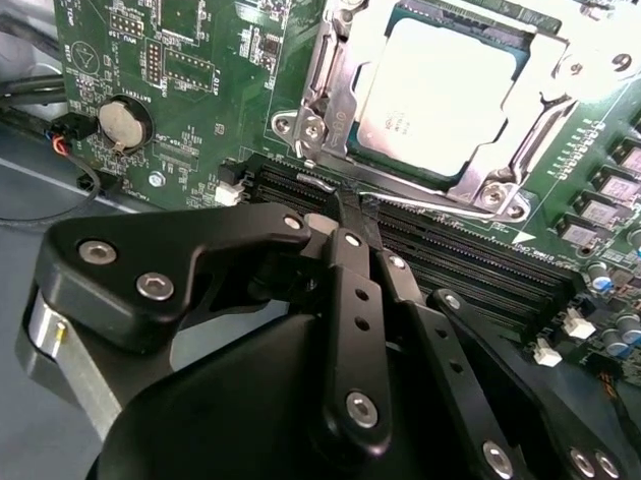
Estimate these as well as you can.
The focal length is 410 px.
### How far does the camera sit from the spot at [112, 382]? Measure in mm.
63 mm

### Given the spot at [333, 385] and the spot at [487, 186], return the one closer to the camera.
the spot at [333, 385]

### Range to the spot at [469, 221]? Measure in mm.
159 mm

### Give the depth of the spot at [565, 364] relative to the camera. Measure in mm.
188 mm

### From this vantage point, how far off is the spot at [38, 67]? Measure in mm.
184 mm

